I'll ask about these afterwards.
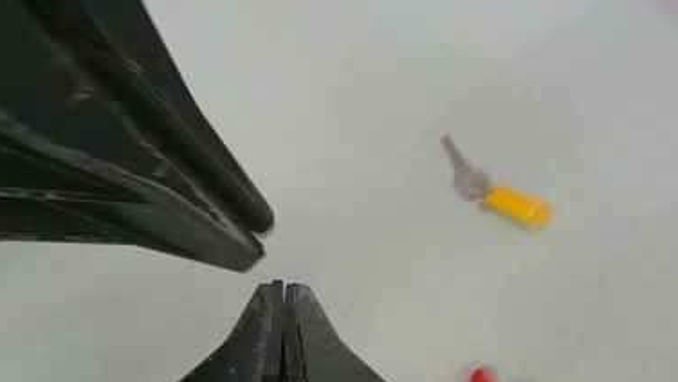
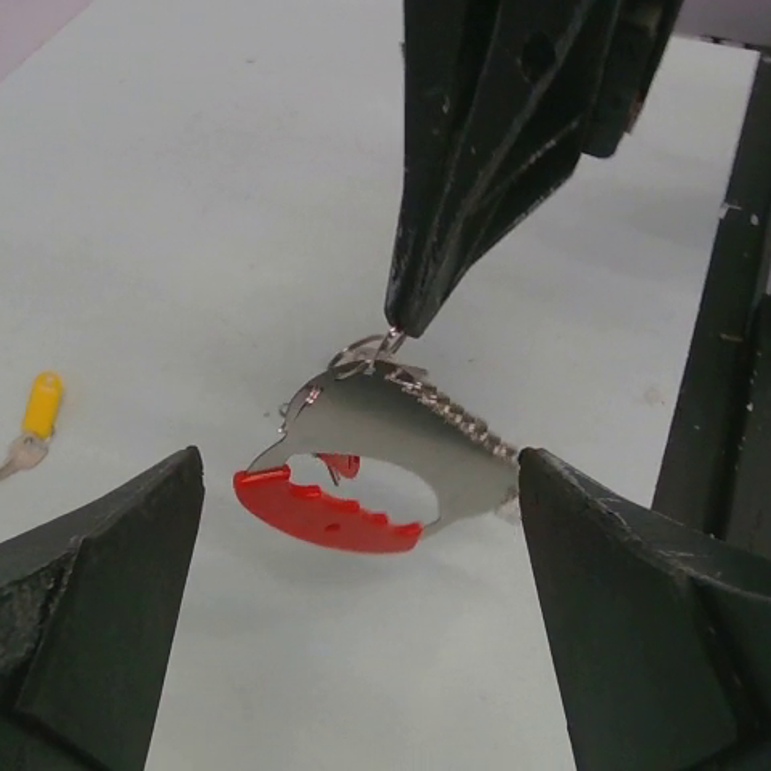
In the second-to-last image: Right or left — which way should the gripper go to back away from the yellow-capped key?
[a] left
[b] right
[a] left
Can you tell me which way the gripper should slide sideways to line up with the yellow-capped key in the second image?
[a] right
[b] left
[b] left
